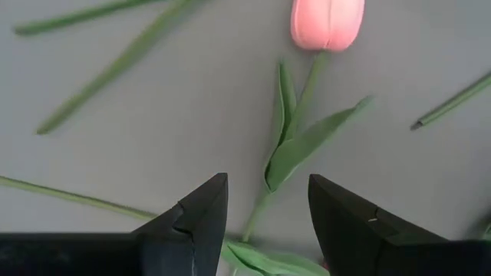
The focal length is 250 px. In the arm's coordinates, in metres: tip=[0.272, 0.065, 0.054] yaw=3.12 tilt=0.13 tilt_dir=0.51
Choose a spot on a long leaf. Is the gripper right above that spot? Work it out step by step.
Long leaf: pixel (295, 149)
Where the gripper would land: (272, 132)
Gap right in the image ≈ 0.015 m
Gap up in the image ≈ -0.011 m
Image right, in the arm's axes = (cos(yaw), sin(yaw)) = (cos(3.12), sin(3.12)) = (-1.000, 0.022)
Image up, in the arm's axes = (-sin(yaw), cos(yaw)) = (-0.022, -1.000)
Move = gap right * image right + gap up * image up = 0.015 * (-1.000, 0.022) + (-0.011) * (-0.022, -1.000) = (-0.015, 0.011) m
Target = tip + move = (0.272, 0.065) + (-0.015, 0.011) = (0.257, 0.076) m
Distance to move = sqrt((-0.015)^2 + 0.011^2) = 0.019 m
Lined up (within 0.02 m)? 0.019 < 0.02, so yes
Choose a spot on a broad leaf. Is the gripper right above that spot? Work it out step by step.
Broad leaf: pixel (275, 264)
Where the gripper would land: (272, 132)
Gap right in the image ≈ 0.006 m
Gap up in the image ≈ -0.107 m
Image right, in the arm's axes = (cos(yaw), sin(yaw)) = (cos(3.12), sin(3.12)) = (-1.000, 0.022)
Image up, in the arm's axes = (-sin(yaw), cos(yaw)) = (-0.022, -1.000)
Move = gap right * image right + gap up * image up = 0.006 * (-1.000, 0.022) + (-0.107) * (-0.022, -1.000) = (-0.004, 0.107) m
Target = tip + move = (0.272, 0.065) + (-0.004, 0.107) = (0.268, 0.172) m
Distance to move = sqrt((-0.004)^2 + 0.107^2) = 0.107 m
Lined up (within 0.02 m)? 0.107 >= 0.02, so no
